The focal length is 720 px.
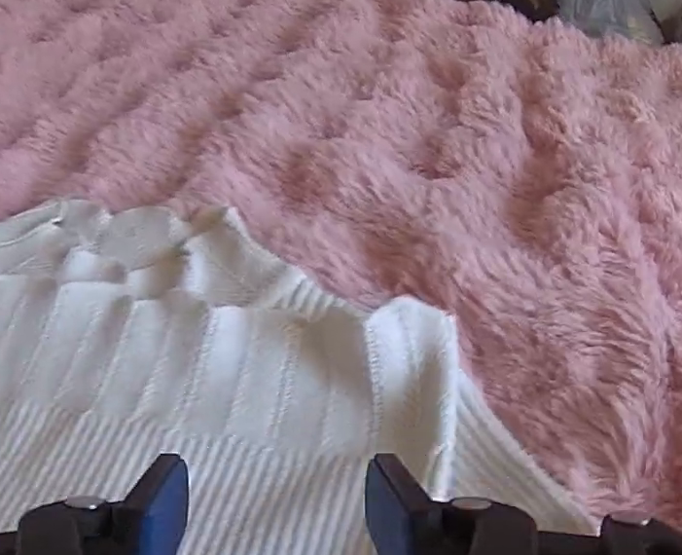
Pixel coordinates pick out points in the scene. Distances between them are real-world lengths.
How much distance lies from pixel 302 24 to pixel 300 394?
0.411 metres

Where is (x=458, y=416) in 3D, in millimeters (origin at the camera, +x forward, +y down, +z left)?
(274, 53, -46)

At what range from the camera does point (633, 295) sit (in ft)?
1.082

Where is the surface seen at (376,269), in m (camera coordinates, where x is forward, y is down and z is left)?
(0.348, -0.004, -0.017)

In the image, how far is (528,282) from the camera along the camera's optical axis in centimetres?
33.0

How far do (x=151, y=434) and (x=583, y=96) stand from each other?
1.412 feet

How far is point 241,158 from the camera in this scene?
40.3 cm

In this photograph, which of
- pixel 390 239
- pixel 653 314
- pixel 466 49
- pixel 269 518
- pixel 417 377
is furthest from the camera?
pixel 466 49

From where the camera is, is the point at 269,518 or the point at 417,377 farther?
the point at 417,377

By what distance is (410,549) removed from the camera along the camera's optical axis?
0.099m

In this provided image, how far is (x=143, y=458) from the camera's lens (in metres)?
0.255

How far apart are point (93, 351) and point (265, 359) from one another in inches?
2.88

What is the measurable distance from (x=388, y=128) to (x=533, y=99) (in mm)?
141

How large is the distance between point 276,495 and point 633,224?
0.249 metres

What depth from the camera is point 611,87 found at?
58.1 cm

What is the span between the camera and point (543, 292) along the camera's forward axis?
0.329 metres

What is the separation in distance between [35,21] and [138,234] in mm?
317

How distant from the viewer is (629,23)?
3.912 ft

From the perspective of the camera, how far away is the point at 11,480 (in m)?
0.241

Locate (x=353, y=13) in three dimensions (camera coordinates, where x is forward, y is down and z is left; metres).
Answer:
(0.619, -0.236, -0.014)

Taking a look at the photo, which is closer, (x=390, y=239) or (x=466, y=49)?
(x=390, y=239)

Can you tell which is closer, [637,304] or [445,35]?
[637,304]

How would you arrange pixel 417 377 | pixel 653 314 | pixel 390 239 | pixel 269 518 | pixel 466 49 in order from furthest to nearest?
1. pixel 466 49
2. pixel 390 239
3. pixel 653 314
4. pixel 417 377
5. pixel 269 518
